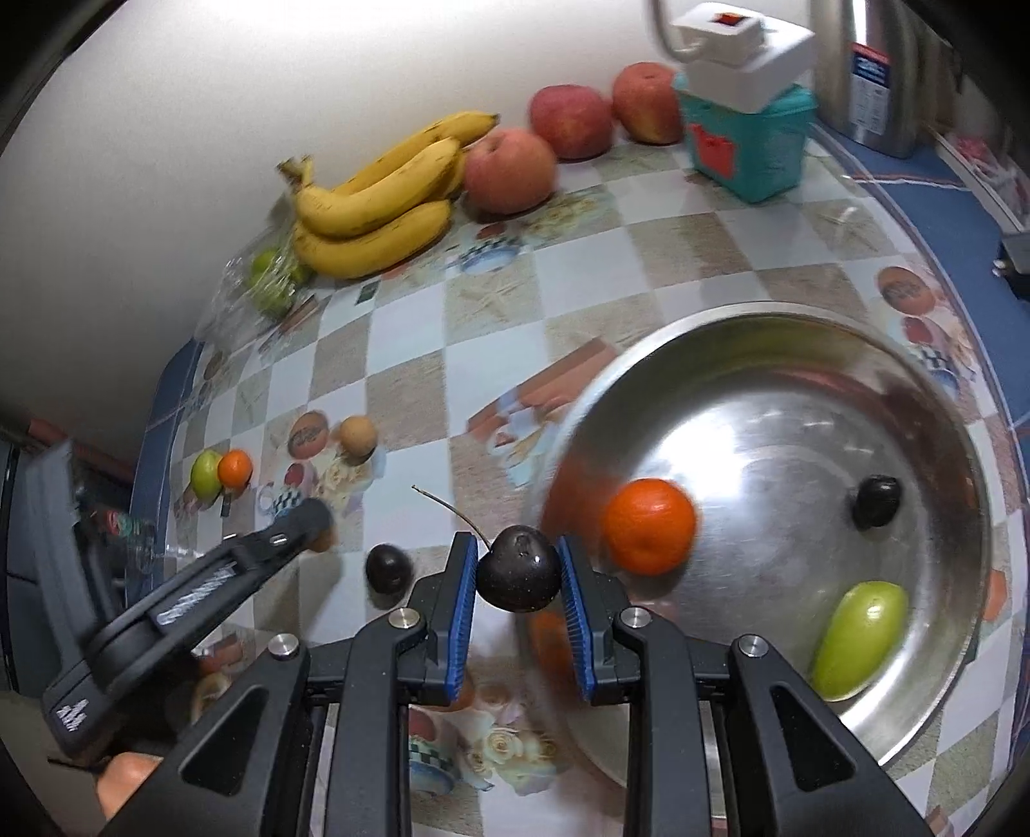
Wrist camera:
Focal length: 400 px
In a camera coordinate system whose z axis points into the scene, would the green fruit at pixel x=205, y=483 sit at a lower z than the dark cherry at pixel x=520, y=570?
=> No
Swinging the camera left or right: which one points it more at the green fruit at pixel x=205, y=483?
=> Left
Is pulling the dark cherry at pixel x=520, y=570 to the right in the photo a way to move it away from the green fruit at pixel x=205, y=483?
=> Yes
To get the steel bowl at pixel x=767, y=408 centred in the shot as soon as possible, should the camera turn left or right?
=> Right
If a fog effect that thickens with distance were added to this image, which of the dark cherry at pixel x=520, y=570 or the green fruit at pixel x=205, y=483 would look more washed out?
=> The green fruit
